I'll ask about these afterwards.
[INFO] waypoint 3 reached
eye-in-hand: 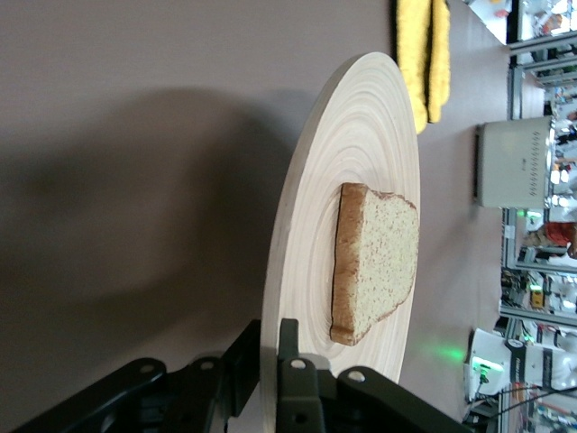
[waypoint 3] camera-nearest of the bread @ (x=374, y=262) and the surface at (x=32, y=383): the surface at (x=32, y=383)
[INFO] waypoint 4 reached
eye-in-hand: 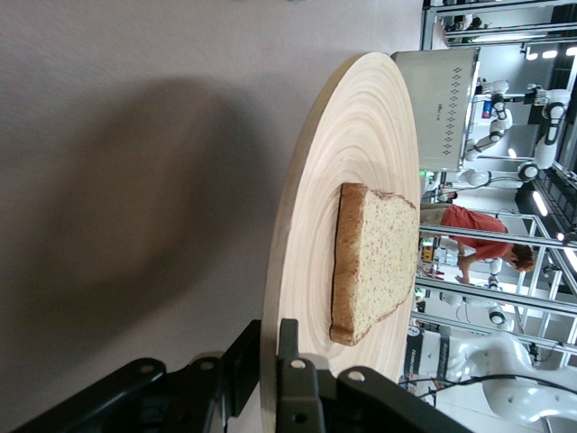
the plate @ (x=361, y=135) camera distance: 23 centimetres
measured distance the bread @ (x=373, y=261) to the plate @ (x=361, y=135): 9 centimetres
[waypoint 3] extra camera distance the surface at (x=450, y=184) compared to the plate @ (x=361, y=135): 57 centimetres
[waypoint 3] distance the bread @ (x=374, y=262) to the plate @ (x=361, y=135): 9 centimetres
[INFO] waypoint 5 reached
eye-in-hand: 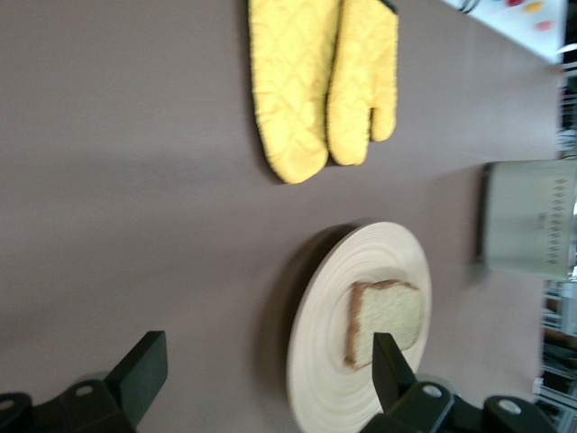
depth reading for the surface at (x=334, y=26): 40 centimetres
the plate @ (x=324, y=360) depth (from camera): 44 centimetres
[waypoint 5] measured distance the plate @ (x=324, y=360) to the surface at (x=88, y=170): 34 centimetres
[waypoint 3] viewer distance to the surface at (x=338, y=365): 24 centimetres
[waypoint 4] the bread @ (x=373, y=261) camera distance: 24 centimetres
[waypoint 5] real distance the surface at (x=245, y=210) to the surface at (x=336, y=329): 21 centimetres
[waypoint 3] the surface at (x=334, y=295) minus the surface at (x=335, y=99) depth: 4 centimetres
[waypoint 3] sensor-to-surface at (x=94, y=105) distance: 19 centimetres
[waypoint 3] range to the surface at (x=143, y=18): 21 centimetres
